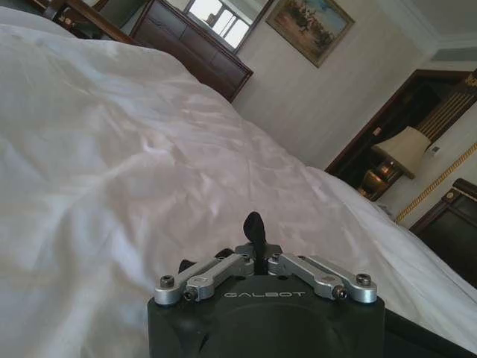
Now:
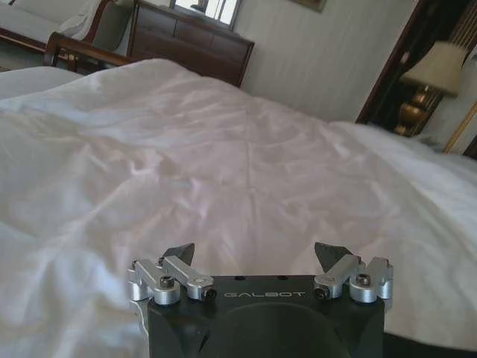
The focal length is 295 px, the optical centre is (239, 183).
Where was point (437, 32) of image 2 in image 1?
[408, 119]
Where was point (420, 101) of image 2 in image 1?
[384, 172]
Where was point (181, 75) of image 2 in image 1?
[186, 76]
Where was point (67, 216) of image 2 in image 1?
[81, 169]
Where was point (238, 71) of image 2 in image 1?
[230, 93]
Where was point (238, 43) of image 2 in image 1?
[237, 68]
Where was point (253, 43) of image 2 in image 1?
[251, 72]
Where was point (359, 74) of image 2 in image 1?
[335, 133]
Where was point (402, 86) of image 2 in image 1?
[369, 155]
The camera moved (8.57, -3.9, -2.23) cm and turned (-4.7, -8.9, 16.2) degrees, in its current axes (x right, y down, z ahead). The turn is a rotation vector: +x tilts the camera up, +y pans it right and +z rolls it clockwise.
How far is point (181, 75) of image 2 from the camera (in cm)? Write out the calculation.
Match in image 1: (186, 76)
Lens distortion: small
With the camera's turn undone = (186, 76) rotated by (4.7, 8.9, -16.2) degrees = (200, 64)
Parallax in x = 200 - 181 = 19 px
Pixels from centre = 200 - 239 = -39 px
Depth = (focal length * move right - pixels from centre * move ahead) / parallax = (295 * 8.57 - (-39) * (-2.23)) / 19 = (2528.15 - 86.97) / 19 = 2441.18 / 19 = 128.5 cm
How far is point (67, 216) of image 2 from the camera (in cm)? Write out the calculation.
Match in image 1: (81, 169)
Lens distortion: small
With the camera's turn undone = (81, 169) rotated by (4.7, 8.9, -16.2) degrees = (134, 182)
Parallax in x = 134 - 67 = 67 px
Pixels from centre = 134 - 239 = -105 px
Depth = (focal length * move right - pixels from centre * move ahead) / parallax = (295 * 8.57 - (-105) * (-2.23)) / 67 = (2528.15 - 234.15) / 67 = 2294 / 67 = 34.2 cm
